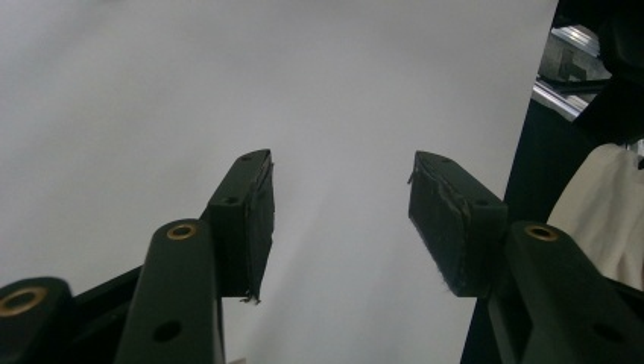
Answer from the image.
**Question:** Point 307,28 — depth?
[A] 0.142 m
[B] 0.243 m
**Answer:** B

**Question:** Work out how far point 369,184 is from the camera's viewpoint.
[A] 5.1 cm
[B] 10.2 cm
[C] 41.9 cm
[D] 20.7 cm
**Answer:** D

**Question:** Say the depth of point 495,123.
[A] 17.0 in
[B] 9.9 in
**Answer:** B

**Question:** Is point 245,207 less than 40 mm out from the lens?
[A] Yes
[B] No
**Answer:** B

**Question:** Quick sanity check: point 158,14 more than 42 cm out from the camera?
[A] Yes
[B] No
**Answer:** B

